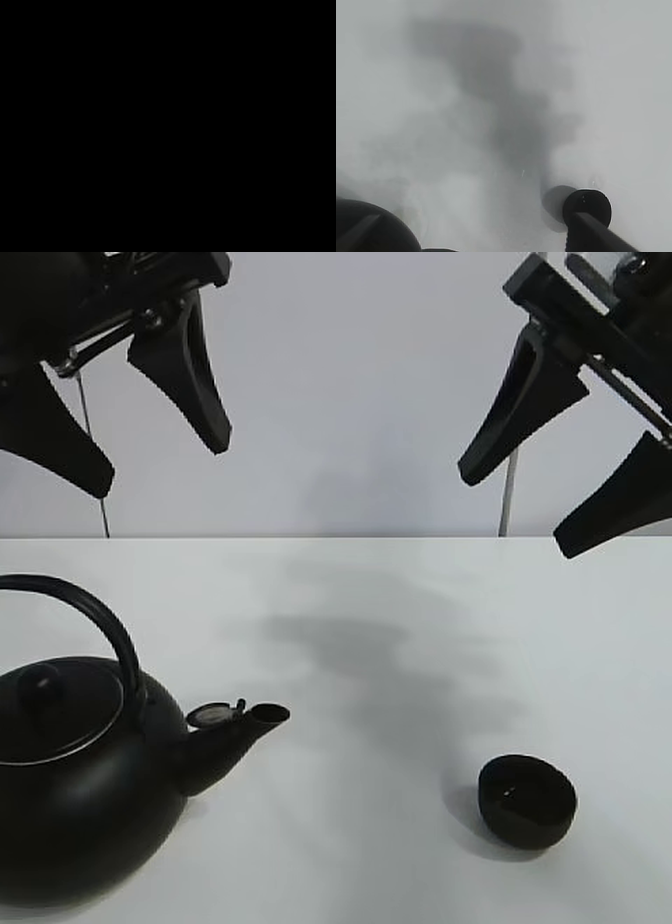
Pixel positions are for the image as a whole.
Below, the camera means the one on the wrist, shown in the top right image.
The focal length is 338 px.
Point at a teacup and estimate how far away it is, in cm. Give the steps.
Pixel: (587, 207)
Edges: (562, 208), (611, 208)
Span in the image = 611 − 562 = 49 px
Real span ≈ 5.5 cm
Distance = focal length × real span / span in the image = 338 × 5.5 / 49 = 37.9 cm
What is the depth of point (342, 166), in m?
0.297
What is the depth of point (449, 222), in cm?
33.4
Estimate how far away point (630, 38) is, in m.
0.422
